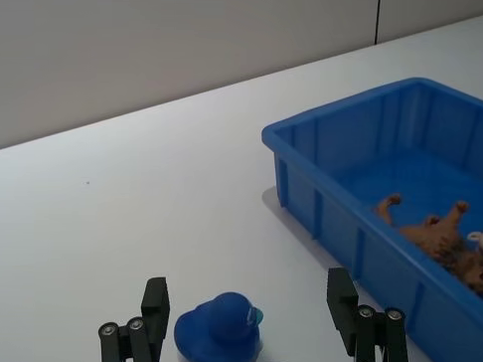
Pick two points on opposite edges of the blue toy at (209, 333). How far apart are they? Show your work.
Real size: about 5.1 cm
Opposite edges: (174, 339), (259, 325)
Apparent size = sqrt((259 - 174)^2 + (339 - 325)^2) = 86 px
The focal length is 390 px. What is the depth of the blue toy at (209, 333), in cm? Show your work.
Depth = focal length * real size / apparent size = 390 * 5.1 / 86 = 23.1 cm
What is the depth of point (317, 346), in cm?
23.8
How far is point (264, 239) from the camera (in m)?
0.32
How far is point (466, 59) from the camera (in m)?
0.57
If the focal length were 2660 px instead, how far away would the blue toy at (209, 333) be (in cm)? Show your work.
Depth = focal length * real size / apparent size = 2660 * 5.1 / 86 = 157.7 cm
